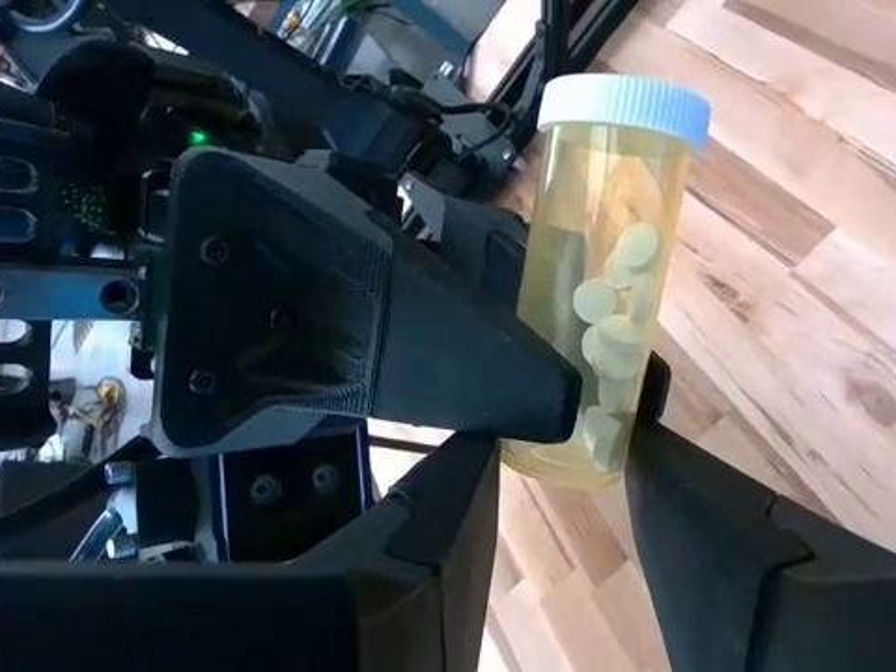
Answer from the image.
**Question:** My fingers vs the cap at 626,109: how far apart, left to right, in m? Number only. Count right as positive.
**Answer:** 0.006

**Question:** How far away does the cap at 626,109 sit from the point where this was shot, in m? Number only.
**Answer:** 0.088

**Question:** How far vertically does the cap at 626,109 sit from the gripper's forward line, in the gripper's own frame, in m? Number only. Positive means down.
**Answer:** -0.057

